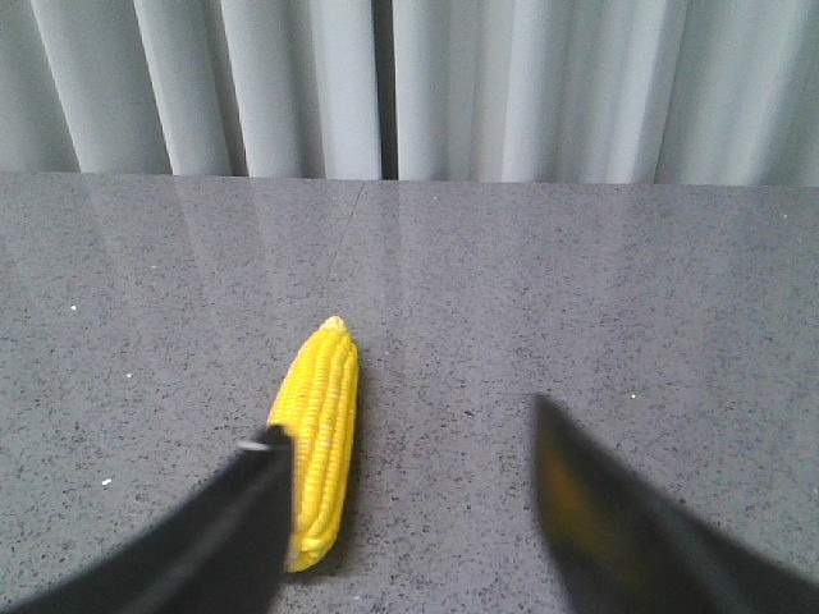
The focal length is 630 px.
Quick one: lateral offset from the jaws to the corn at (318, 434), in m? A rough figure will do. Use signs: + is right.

-0.05

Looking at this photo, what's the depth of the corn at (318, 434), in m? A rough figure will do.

0.32

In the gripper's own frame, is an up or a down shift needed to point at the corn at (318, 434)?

down

